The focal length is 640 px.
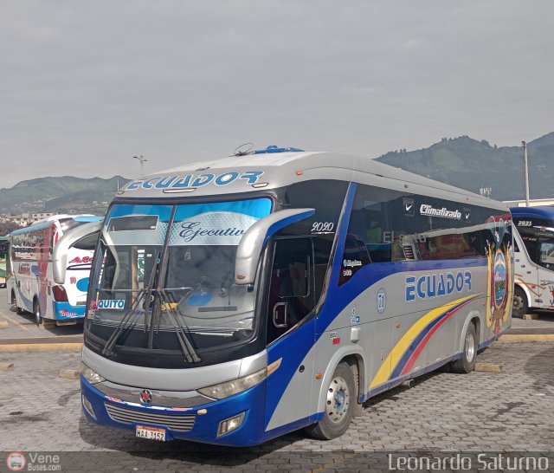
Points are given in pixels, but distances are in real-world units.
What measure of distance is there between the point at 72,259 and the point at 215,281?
1129 cm

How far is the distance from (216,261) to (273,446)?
237 centimetres

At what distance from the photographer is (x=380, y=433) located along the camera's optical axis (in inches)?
308

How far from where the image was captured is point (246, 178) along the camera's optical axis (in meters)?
6.96

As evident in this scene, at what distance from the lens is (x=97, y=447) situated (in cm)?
744

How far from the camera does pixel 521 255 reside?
739 inches

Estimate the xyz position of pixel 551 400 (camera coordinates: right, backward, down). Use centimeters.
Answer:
(401, -933, 239)

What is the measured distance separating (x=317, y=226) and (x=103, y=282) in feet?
8.23

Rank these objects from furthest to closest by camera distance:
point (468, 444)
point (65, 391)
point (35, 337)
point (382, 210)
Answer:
1. point (35, 337)
2. point (65, 391)
3. point (382, 210)
4. point (468, 444)

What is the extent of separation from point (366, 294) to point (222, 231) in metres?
2.48

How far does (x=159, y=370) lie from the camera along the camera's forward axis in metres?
6.40

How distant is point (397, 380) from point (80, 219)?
1192cm

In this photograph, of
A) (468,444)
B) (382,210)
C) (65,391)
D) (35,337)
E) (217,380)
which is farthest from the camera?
(35,337)

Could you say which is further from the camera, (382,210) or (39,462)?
(382,210)

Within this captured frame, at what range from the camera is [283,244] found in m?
6.66

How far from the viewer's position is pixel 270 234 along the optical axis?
6297mm

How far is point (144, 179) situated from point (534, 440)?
5578 mm

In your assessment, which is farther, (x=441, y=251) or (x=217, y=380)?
(x=441, y=251)

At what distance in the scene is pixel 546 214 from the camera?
61.1ft

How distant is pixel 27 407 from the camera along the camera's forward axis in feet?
31.0

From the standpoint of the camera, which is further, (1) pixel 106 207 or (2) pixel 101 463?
(1) pixel 106 207

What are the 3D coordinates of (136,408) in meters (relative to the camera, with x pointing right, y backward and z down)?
(-1.44, -6.55, 1.76)

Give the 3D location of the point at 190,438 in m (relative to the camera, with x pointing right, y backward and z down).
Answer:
(-0.85, -6.32, 2.00)
